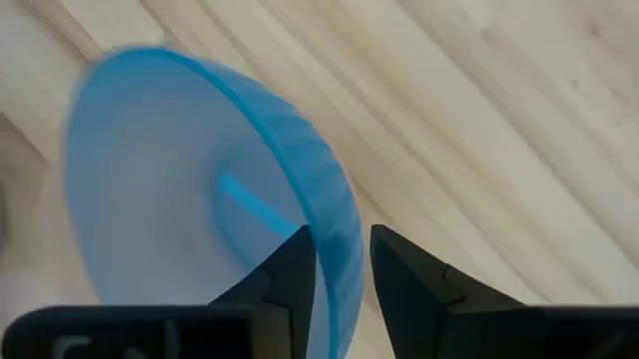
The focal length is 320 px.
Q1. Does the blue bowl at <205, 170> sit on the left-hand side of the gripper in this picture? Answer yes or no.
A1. yes

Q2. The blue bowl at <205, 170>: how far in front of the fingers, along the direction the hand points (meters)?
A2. 0.088 m

